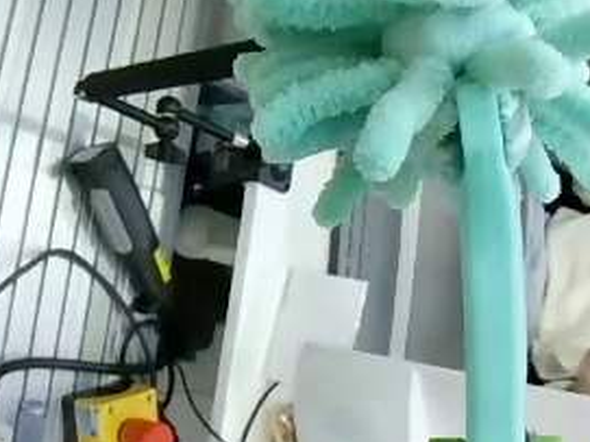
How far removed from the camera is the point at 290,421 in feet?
2.499

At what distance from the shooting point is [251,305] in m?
0.752

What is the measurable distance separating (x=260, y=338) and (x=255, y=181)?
15.3 centimetres

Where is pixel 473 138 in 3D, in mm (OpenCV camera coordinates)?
(31, -15, 135)

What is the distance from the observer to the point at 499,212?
0.131 meters

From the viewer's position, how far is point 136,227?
0.692 meters

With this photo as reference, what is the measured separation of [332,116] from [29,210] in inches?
21.02

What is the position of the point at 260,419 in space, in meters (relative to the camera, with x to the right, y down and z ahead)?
(-0.031, 0.191, 0.741)

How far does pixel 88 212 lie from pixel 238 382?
0.702ft

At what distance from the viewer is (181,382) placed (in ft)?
2.471

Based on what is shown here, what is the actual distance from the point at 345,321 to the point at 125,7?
36.5cm

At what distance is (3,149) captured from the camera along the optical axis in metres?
0.605

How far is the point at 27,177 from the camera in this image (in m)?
0.626

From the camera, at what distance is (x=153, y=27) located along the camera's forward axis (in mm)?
743

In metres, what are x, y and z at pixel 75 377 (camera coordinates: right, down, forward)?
(-0.193, 0.138, 0.665)

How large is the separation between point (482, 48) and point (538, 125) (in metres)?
0.026

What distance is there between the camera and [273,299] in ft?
2.567

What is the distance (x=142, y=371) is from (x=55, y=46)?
0.311 m
